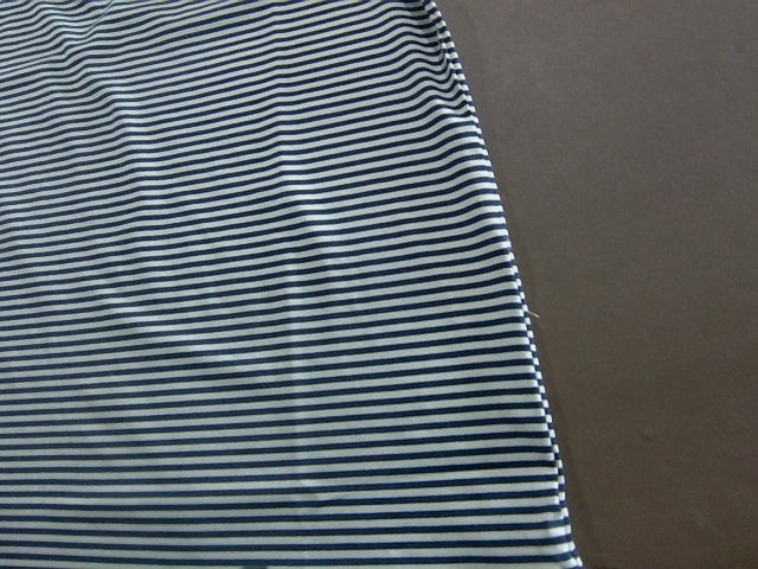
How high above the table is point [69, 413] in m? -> Its height is 0.000 m.
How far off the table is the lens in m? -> It's 0.261 m up.
